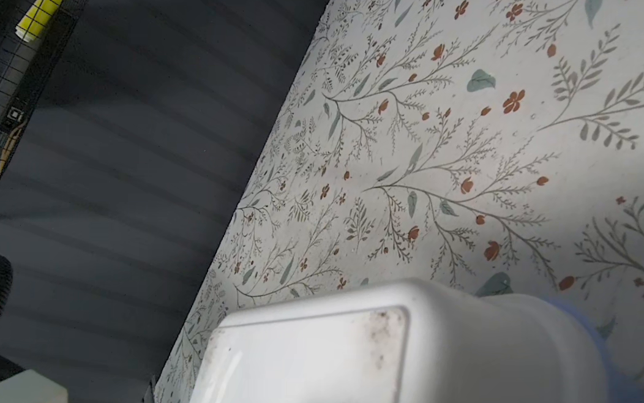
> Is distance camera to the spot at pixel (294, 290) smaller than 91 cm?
yes
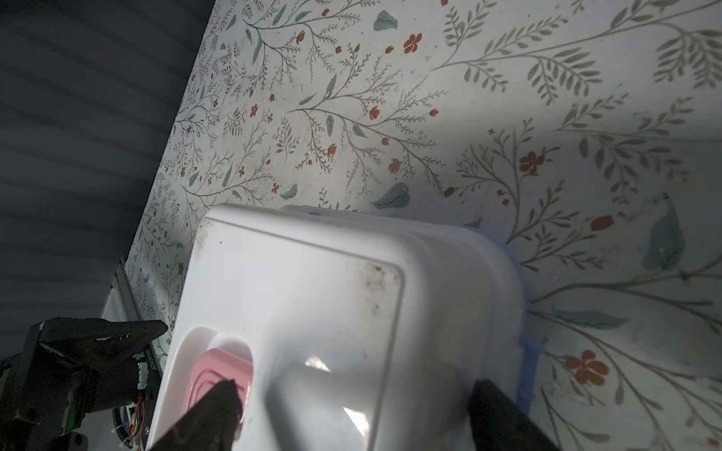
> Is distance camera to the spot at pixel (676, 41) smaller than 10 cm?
no
